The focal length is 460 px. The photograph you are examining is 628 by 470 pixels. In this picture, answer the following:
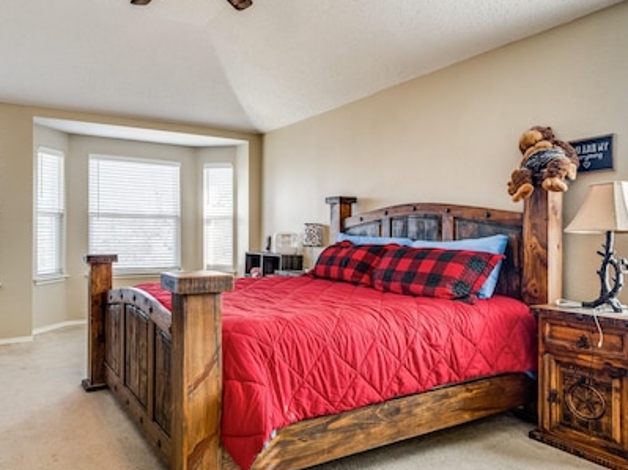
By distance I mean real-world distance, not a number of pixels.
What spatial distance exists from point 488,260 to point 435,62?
5.65 ft

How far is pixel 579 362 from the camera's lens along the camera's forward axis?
2666 millimetres

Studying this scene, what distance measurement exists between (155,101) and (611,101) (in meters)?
3.99

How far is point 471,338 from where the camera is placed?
264 centimetres

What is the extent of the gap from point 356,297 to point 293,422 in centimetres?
104

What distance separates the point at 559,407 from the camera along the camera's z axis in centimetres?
276

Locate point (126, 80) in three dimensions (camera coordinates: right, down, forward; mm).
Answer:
(-1871, -1534, 4392)

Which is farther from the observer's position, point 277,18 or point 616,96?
point 277,18

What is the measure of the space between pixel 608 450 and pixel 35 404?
3.38 metres

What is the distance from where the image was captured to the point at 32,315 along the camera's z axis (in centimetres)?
465

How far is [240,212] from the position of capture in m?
6.24

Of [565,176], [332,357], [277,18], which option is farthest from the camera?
[277,18]

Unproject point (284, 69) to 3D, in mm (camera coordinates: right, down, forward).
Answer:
(-309, -1590, 4445)

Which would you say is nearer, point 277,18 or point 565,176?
point 565,176

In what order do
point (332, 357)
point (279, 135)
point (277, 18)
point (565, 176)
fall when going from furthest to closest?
1. point (279, 135)
2. point (277, 18)
3. point (565, 176)
4. point (332, 357)

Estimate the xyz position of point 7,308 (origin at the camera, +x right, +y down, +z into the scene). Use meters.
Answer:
(-3.22, 0.77, 4.46)

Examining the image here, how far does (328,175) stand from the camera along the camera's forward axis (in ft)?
16.6

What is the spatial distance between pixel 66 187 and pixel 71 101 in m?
1.22

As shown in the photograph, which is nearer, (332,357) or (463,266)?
(332,357)

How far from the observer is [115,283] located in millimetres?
5688

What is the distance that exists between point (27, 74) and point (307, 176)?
9.92 ft

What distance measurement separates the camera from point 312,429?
205 centimetres

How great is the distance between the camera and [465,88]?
375 centimetres
